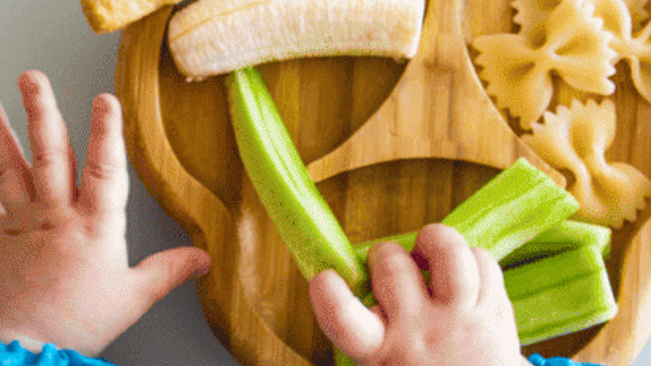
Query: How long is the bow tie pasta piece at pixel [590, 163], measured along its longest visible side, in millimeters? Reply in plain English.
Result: The actual length of the bow tie pasta piece at pixel [590, 163] is close to 40 millimeters.
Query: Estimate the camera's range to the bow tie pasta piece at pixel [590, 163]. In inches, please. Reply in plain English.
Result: The bow tie pasta piece at pixel [590, 163] sits 12.8 inches from the camera.
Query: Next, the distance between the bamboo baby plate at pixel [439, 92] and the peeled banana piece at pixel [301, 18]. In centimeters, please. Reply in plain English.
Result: The distance from the bamboo baby plate at pixel [439, 92] to the peeled banana piece at pixel [301, 18] is 4.9 centimeters.
